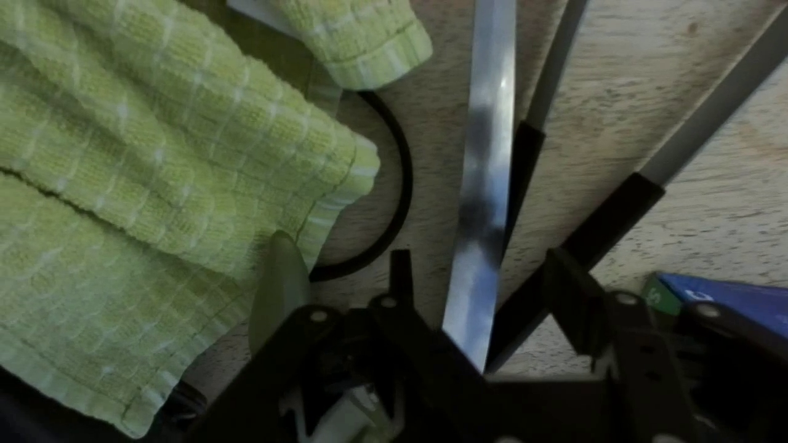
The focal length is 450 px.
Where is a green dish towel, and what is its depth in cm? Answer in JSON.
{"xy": [165, 165], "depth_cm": 12.8}
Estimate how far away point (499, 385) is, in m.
0.090
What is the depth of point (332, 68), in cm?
13.1
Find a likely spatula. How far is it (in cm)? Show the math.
Location: (485, 179)
Endpoints: (461, 183), (509, 188)
Apparent span = sqrt((509 - 461)**2 + (188 - 183)**2) = 48 px
Real span ~ 1.7 cm
Depth = focal length * real span / apparent span = 450 * 1.7 / 48 = 15.9 cm
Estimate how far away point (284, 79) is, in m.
0.145
